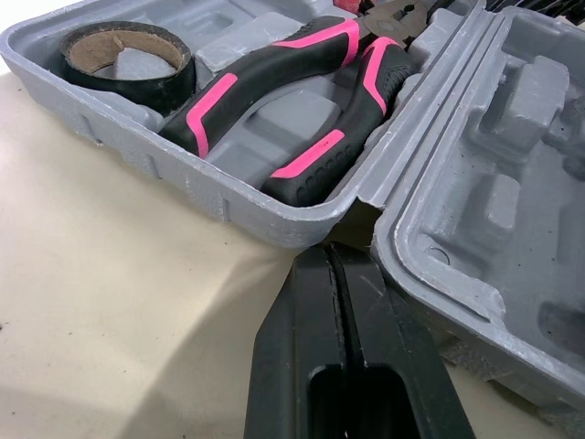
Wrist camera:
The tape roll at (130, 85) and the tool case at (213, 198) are 0.05 metres apart.
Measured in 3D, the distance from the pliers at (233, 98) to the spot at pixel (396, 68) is 0.06 metres.
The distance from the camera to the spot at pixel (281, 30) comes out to 0.14 metres.
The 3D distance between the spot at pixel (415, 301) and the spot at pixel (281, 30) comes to 0.12 metres.
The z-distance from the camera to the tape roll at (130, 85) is 0.11 metres.
